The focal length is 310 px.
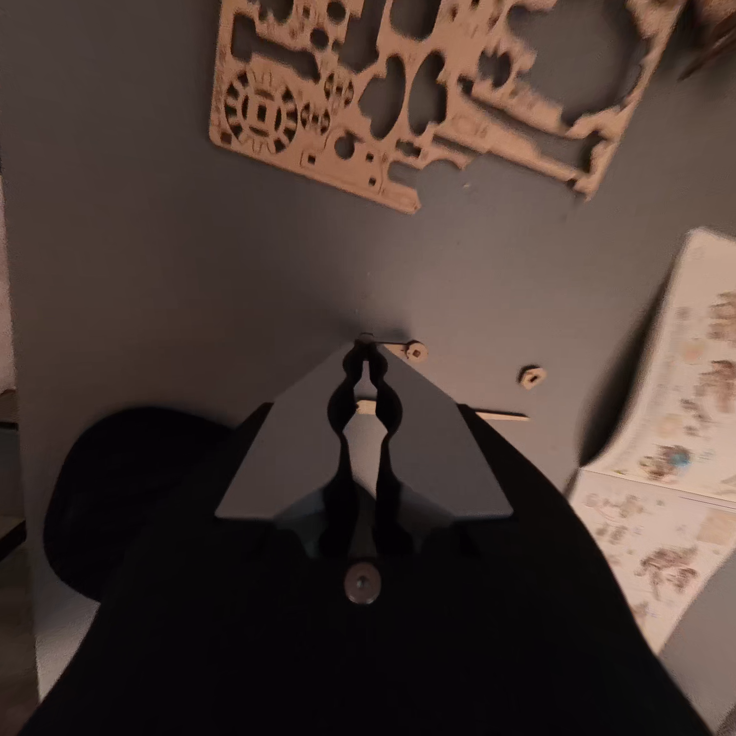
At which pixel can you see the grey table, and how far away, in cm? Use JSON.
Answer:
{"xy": [159, 258], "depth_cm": 15.2}

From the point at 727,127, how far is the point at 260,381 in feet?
0.90

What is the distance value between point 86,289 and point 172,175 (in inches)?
2.77

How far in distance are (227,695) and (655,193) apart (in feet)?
0.81

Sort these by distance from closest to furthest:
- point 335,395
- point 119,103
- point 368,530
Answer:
point 335,395
point 119,103
point 368,530

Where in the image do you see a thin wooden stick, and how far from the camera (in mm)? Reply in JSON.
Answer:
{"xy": [501, 416], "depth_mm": 185}

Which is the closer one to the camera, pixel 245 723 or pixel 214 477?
pixel 245 723

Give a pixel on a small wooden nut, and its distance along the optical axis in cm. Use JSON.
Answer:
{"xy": [531, 375], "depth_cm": 18.0}

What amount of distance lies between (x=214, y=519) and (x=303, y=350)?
0.373ft

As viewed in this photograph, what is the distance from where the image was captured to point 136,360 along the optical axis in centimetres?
16.4

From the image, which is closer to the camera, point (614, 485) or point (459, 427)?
point (459, 427)

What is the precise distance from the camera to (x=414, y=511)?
6.8cm

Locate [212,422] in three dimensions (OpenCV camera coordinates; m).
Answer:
(-0.088, 0.031, 0.175)

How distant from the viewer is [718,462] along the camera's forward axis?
7.54 inches

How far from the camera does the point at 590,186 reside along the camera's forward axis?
0.505ft

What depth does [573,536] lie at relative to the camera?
6.0 centimetres

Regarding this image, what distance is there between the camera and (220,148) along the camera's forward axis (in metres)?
0.14

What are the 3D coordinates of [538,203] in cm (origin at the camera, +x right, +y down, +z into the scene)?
(8.8, -8.5, 15.9)

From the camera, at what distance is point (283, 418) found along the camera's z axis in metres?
0.09

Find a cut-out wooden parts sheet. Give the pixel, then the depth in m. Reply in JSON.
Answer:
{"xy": [398, 99], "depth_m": 0.141}

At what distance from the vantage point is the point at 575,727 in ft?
0.12
